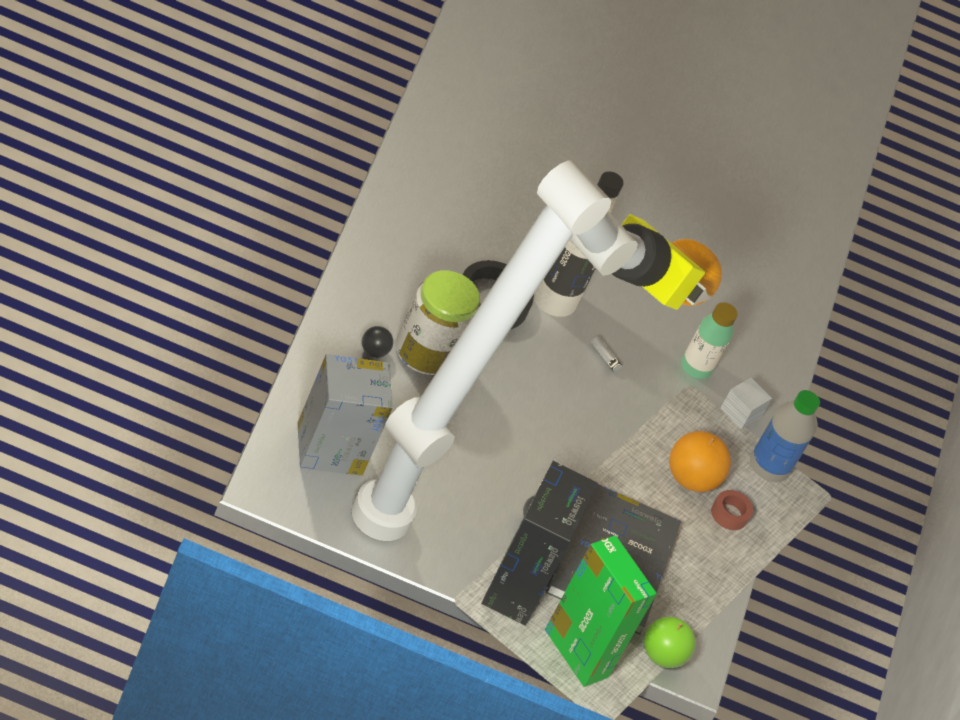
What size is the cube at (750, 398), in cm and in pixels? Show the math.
Physical size ≈ 5.5 cm
Opposite edges: (730, 418), (761, 388)
Size in pixels = √((761 - 730)² + (418 - 388)²) = 43 px
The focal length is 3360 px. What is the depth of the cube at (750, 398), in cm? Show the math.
Depth = focal length · physical size / size in pixels = 3360 · 5.5 / 43 = 429.8 cm
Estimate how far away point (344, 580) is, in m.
4.756
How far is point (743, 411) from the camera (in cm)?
428.4
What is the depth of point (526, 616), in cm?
397.8
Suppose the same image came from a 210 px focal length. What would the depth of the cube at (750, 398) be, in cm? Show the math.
Depth = focal length · physical size / size in pixels = 210 · 5.5 / 43 = 26.9 cm
